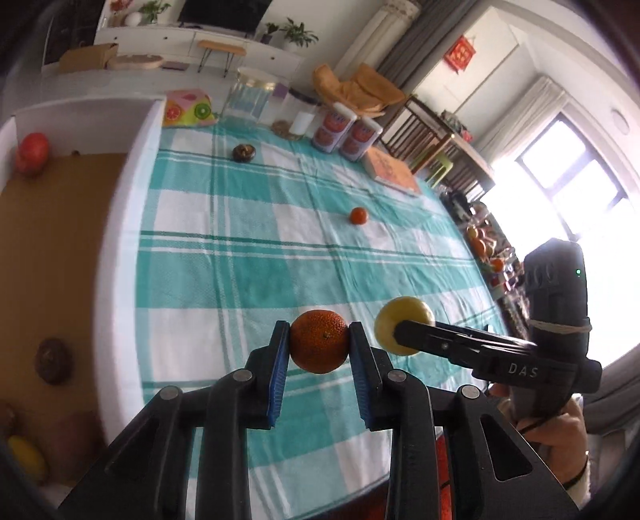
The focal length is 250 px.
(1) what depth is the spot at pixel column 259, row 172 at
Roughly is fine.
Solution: Roughly 41 cm from the viewpoint.
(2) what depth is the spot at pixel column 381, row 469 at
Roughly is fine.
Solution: Roughly 23 cm from the viewpoint.
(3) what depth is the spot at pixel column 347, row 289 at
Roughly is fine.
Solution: Roughly 37 cm from the viewpoint.
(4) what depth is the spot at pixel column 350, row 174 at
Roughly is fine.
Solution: Roughly 57 cm from the viewpoint.
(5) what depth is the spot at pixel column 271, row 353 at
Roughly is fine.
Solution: Roughly 9 cm from the viewpoint.
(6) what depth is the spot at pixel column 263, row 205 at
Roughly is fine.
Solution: Roughly 37 cm from the viewpoint.
